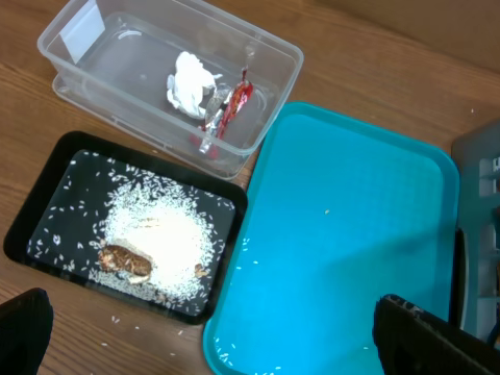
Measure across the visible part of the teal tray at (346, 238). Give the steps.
Real size ≈ 30.5 cm
Edge pixels: (240, 232), (449, 297)
Apparent size = √((449 - 240)² + (297 - 232)²) = 219 px
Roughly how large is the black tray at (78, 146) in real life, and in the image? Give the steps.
Real size ≈ 27.9 cm
Edge pixels: (31, 190), (228, 260)
Apparent size = √((228 - 31)² + (260 - 190)²) = 209 px
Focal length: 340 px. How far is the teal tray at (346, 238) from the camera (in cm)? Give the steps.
Distance from the camera = focal length · real size / apparent size = 340 · 30.5 / 219 = 47.4 cm
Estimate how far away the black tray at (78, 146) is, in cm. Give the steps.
Distance from the camera = focal length · real size / apparent size = 340 · 27.9 / 209 = 45.4 cm
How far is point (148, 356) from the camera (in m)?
0.41
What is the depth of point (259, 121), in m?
0.52
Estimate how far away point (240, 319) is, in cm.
43.1
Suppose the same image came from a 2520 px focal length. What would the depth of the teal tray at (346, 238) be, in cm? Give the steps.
Distance from the camera = focal length · real size / apparent size = 2520 · 30.5 / 219 = 351.0 cm
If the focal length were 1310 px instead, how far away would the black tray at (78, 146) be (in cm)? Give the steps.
Distance from the camera = focal length · real size / apparent size = 1310 · 27.9 / 209 = 174.9 cm
